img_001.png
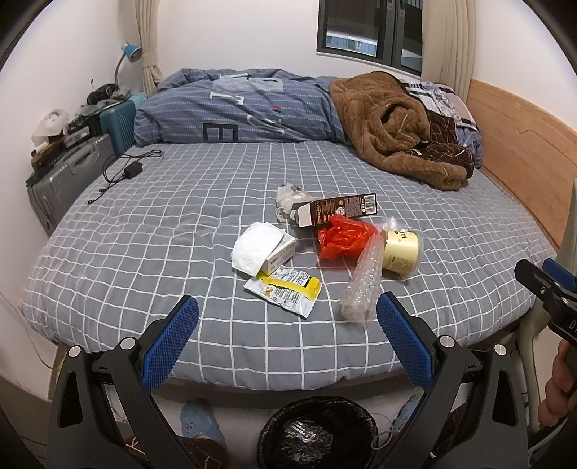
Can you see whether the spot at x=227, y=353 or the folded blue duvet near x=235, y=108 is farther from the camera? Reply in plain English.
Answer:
Between the spot at x=227, y=353 and the folded blue duvet near x=235, y=108, the one lying at greater depth is the folded blue duvet near x=235, y=108.
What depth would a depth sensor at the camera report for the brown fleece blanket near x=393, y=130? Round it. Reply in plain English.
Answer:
The depth of the brown fleece blanket near x=393, y=130 is 74 cm.
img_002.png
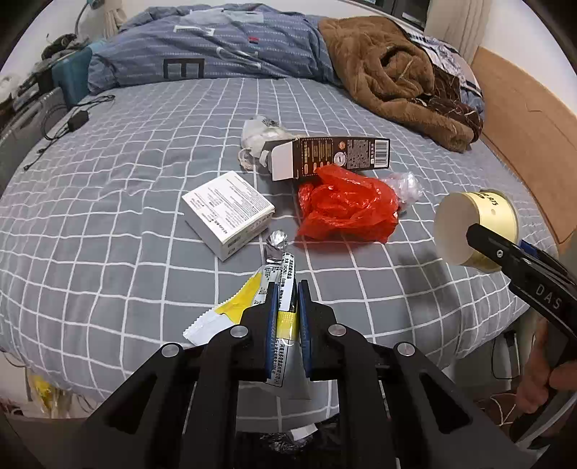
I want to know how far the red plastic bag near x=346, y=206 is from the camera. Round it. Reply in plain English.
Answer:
By my estimate, the red plastic bag near x=346, y=206 is 20 cm from the camera.
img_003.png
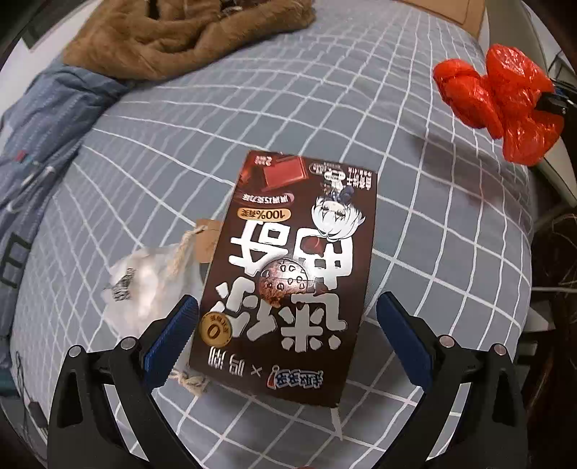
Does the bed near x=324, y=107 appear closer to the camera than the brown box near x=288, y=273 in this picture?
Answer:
No
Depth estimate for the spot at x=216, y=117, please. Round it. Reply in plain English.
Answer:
The camera sees the spot at x=216, y=117 at a depth of 25 cm.
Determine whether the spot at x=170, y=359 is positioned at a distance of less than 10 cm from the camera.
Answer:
Yes
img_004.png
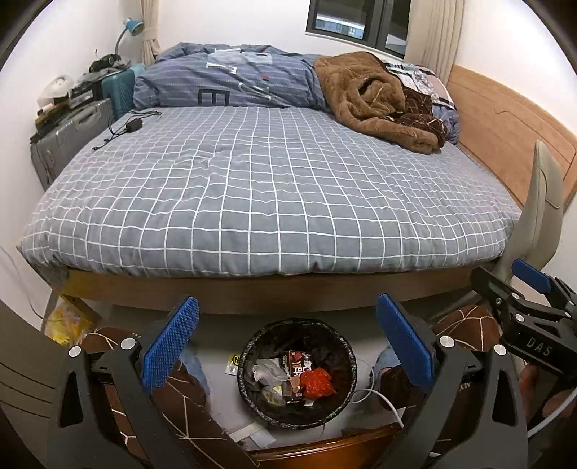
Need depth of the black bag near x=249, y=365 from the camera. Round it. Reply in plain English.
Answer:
From where the picture was taken, the black bag near x=249, y=365 is about 48 cm away.
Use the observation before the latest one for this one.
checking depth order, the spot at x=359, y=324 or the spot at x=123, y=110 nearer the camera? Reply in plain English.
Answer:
The spot at x=359, y=324 and the spot at x=123, y=110 differ in depth, and the closer of them is the spot at x=359, y=324.
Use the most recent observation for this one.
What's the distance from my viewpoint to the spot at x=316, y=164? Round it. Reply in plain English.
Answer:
Measured from the camera, the spot at x=316, y=164 is 53 cm away.
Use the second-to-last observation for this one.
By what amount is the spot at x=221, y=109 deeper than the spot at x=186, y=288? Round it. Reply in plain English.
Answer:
From the camera, the spot at x=221, y=109 is more distant than the spot at x=186, y=288 by 10 cm.
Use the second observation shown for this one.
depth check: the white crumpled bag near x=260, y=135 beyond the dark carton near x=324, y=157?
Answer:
Yes
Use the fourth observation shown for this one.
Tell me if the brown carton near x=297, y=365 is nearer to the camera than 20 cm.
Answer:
No
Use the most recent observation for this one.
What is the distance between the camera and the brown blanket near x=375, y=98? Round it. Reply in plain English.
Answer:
The distance from the camera to the brown blanket near x=375, y=98 is 79 cm.
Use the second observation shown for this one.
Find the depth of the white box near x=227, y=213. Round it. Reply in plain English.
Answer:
The distance between the lens and the white box near x=227, y=213 is 20 cm.
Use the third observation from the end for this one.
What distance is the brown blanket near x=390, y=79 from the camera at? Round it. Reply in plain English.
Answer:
The distance from the camera to the brown blanket near x=390, y=79 is 52 cm.
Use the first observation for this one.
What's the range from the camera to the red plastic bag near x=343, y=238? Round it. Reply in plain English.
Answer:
The red plastic bag near x=343, y=238 sits 35 cm from the camera.
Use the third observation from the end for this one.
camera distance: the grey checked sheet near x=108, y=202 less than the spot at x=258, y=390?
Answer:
No
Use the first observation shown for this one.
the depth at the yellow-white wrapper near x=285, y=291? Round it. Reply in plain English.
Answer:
The yellow-white wrapper near x=285, y=291 lies at roughly 33 cm from the camera.
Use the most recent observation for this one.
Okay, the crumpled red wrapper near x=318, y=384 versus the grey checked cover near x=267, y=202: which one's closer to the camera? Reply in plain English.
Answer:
Between the crumpled red wrapper near x=318, y=384 and the grey checked cover near x=267, y=202, the lens is nearest to the grey checked cover.
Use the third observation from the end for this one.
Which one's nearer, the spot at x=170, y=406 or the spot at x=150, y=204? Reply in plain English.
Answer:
Of the two, the spot at x=170, y=406 and the spot at x=150, y=204, the one nearest the camera is the spot at x=170, y=406.
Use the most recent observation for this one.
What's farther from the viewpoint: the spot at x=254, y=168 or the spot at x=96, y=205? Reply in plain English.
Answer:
In terms of distance to the camera, between the spot at x=254, y=168 and the spot at x=96, y=205 the larger belongs to the spot at x=254, y=168.
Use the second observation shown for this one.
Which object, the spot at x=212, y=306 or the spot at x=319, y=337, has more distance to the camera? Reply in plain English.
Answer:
As for the spot at x=212, y=306 and the spot at x=319, y=337, the farther away is the spot at x=212, y=306.
